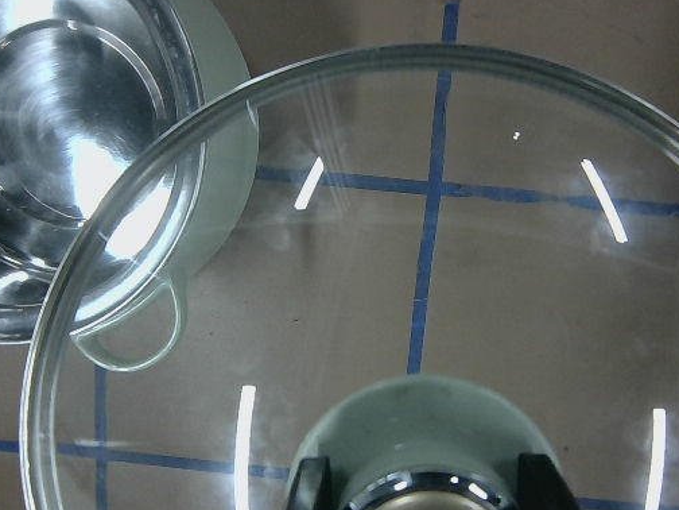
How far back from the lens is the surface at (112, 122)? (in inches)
16.6 inches or so.
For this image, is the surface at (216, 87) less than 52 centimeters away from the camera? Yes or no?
yes
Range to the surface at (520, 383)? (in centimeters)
The surface at (520, 383) sits about 46.7 centimeters away.
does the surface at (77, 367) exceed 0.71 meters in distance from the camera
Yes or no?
no
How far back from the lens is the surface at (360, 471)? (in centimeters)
Estimated at 13.9 centimeters.
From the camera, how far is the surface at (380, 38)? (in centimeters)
The depth is 43.1 centimeters.
